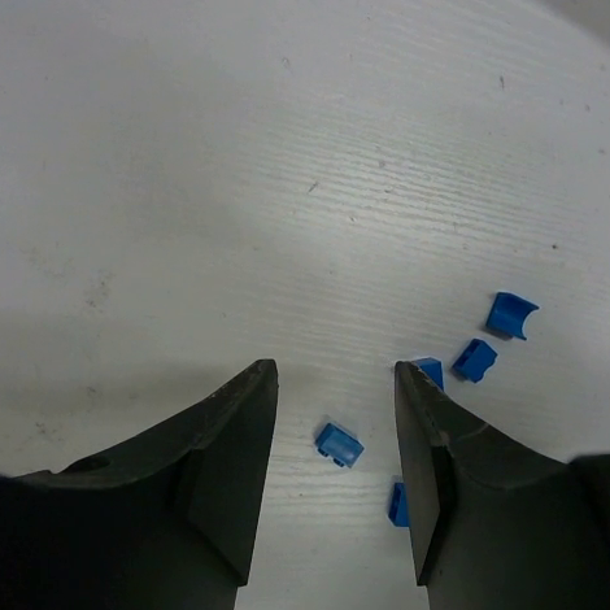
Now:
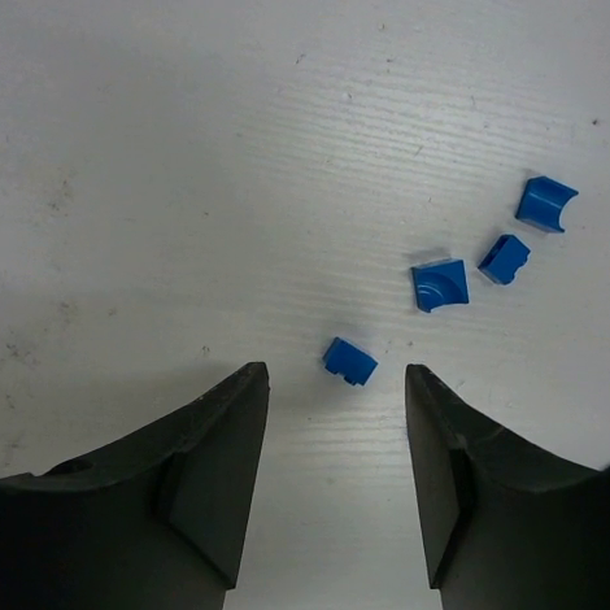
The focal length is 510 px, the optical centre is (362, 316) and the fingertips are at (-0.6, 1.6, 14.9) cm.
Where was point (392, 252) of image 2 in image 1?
[380, 351]
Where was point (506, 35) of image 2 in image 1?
[485, 174]
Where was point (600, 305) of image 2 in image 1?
[554, 401]
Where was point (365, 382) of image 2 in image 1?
[352, 464]
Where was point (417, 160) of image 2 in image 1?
[405, 274]
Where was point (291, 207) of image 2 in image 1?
[296, 309]
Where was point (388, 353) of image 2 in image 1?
[372, 438]
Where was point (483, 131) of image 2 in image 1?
[462, 252]
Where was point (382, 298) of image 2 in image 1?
[369, 390]
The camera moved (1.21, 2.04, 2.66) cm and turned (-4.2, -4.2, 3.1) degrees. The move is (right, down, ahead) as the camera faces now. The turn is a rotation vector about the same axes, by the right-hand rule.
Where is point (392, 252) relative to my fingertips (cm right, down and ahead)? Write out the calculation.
Same point in image 1: (380, 351)
Lens distortion: small
With the camera's turn undone = (380, 351) rotated by (4.2, 4.2, -3.1) degrees = (418, 312)
Parallax in y = 312 - 252 = 60 px
Pixels from centre = 312 - 316 = -4 px
Depth = (focal length * move down - pixels from centre * move ahead) / parallax = (510 * 2.04 - (-4) * 2.66) / 60 = (1040.4 - (-10.64)) / 60 = 1051.04 / 60 = 17.5 cm
Right of the camera = (x - centre x) * depth / focal length = (392 - 362) * 17.5 / 510 = 1.0 cm
Down from the camera = (y - centre y) * depth / focal length = (252 - 316) * 17.5 / 510 = -2.2 cm
From the fingertips = (right, down, depth) - fingertips = (1.0, -2.2, 17.5) - (-0.6, 1.6, 14.9) = (1.6, -3.8, 2.6) cm
Is that point where the fingertips would close? no
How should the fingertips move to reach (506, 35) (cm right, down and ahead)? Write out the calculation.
Same point in image 1: (485, 174)
Lens distortion: small
With the camera's turn undone = (485, 174) rotated by (4.2, 4.2, -3.1) degrees = (520, 122)
Parallax in y = 122 - 35 = 87 px
Pixels from centre = 122 - 316 = -194 px
Depth = (focal length * move down - pixels from centre * move ahead) / parallax = (510 * 2.04 - (-194) * 2.66) / 87 = (1040.4 - (-516.04)) / 87 = 1556.44 / 87 = 17.9 cm
Right of the camera = (x - centre x) * depth / focal length = (506 - 362) * 17.9 / 510 = 5.1 cm
Down from the camera = (y - centre y) * depth / focal length = (35 - 316) * 17.9 / 510 = -9.9 cm
From the fingertips = (right, down, depth) - fingertips = (5.1, -9.9, 17.9) - (-0.6, 1.6, 14.9) = (5.7, -11.5, 3.0) cm
Is that point where the fingertips would close? no
